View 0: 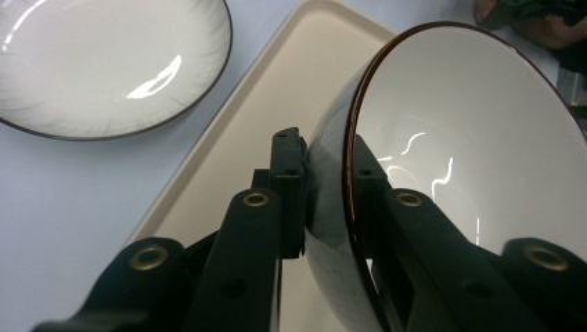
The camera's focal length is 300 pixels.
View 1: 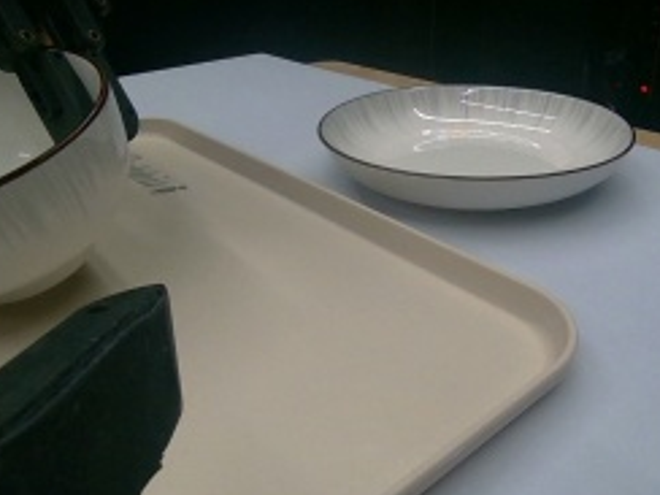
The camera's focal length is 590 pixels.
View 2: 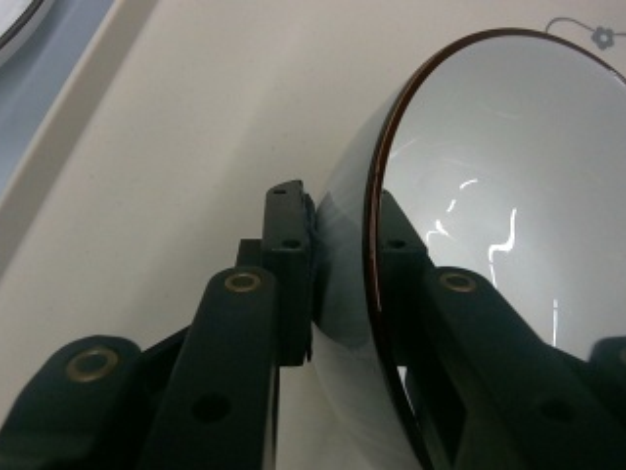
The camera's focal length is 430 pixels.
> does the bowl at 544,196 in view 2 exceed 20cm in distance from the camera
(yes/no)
no
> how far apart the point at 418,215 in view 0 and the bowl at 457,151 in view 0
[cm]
around 8.3cm
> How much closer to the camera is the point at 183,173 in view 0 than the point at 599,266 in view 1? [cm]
4.3cm
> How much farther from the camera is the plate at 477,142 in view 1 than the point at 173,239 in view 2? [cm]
24.0cm
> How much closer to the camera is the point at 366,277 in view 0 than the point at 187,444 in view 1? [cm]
11.0cm
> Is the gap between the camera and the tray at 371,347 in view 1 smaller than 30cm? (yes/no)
yes
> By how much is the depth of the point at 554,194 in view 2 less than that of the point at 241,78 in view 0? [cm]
12.8cm
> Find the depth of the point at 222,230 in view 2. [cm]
around 15.3cm
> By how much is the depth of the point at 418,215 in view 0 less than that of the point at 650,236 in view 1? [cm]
20.5cm
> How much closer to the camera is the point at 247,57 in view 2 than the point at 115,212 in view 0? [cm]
3.6cm
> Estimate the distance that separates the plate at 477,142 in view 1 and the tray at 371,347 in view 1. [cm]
around 22.5cm
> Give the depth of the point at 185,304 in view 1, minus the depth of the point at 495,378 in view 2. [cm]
19.1cm
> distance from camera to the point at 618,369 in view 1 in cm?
around 19.0cm
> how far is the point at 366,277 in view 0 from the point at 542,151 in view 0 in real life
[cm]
around 9.2cm
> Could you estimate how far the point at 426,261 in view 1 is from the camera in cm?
around 25.0cm
